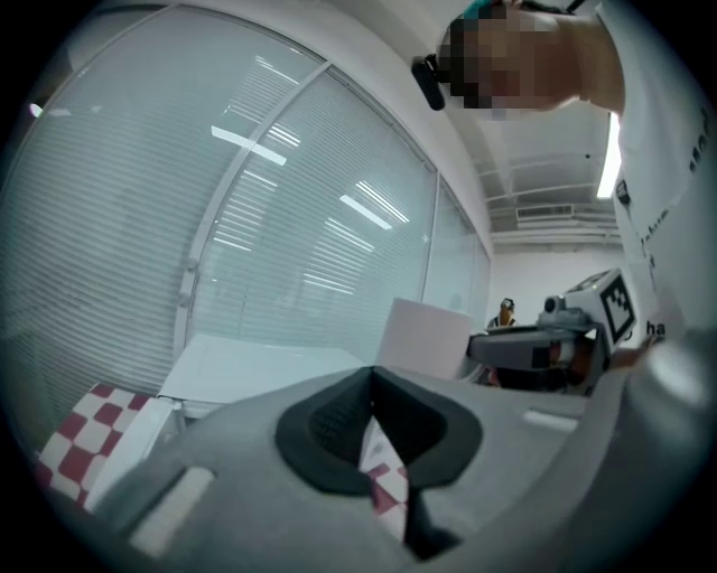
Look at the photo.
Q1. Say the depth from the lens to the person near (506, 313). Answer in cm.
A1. roughly 182.5 cm

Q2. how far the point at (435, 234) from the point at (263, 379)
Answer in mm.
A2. roughly 1377 mm

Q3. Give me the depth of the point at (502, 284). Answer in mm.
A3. roughly 2595 mm

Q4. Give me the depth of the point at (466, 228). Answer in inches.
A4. roughly 70.1 in

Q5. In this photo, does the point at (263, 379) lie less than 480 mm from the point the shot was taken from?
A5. yes

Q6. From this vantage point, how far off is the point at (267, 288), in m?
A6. roughly 0.519 m

